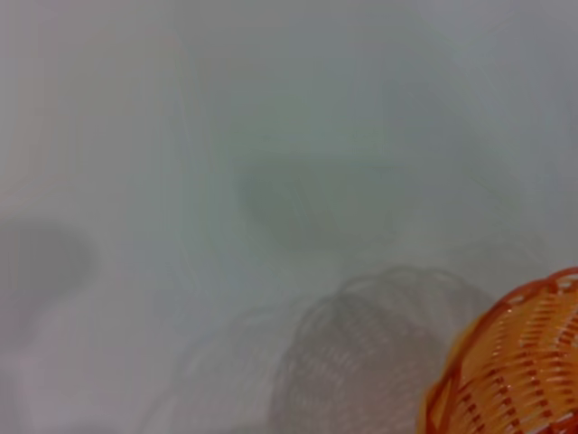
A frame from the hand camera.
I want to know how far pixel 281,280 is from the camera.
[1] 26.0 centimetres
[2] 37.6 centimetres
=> [1] 26.0 centimetres
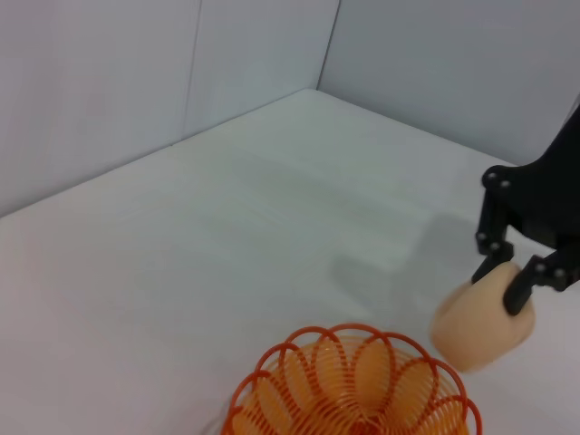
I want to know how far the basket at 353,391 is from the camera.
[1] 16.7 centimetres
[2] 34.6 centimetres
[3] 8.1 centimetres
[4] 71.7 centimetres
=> [2] 34.6 centimetres
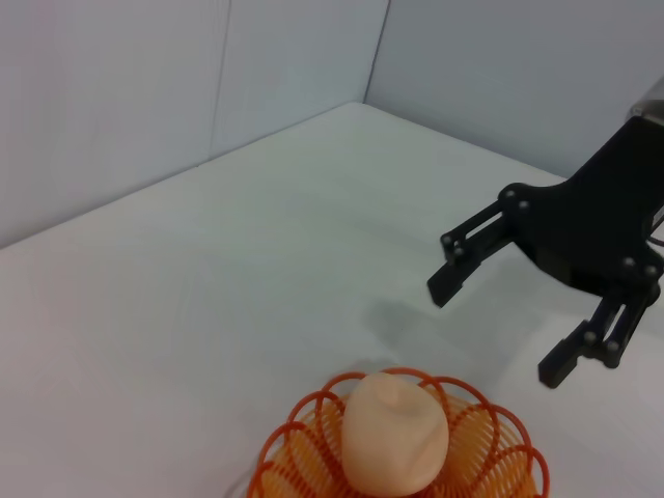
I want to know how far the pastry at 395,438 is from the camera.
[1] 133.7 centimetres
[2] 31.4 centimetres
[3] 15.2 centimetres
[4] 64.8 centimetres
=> [2] 31.4 centimetres
